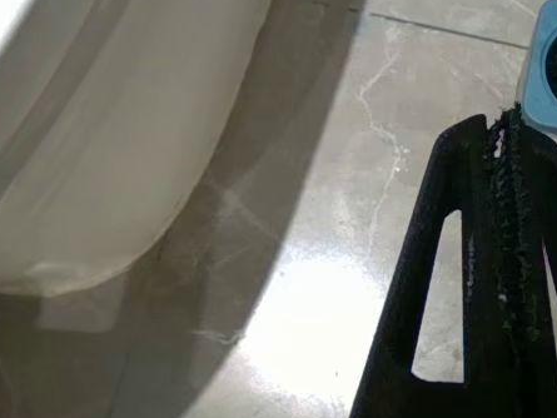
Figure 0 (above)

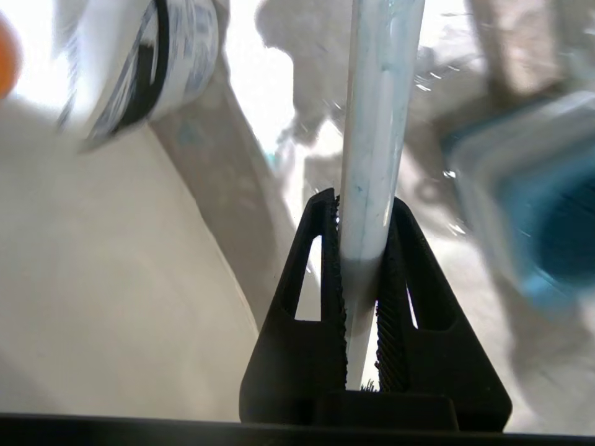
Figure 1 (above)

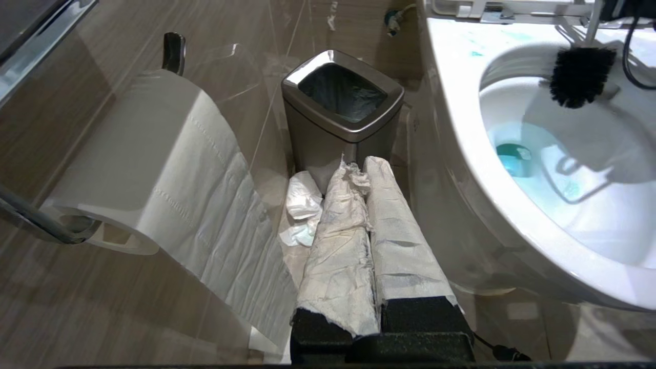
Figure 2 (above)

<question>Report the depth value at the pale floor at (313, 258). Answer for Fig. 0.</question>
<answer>Estimated at 69.2 cm.</answer>
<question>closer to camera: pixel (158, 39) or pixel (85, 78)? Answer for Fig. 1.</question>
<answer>It looks like pixel (85, 78) is nearer.</answer>
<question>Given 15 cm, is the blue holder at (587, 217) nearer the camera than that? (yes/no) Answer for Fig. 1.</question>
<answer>no</answer>
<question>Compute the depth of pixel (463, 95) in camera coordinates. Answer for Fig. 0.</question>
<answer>I'd say 71.0 cm.</answer>
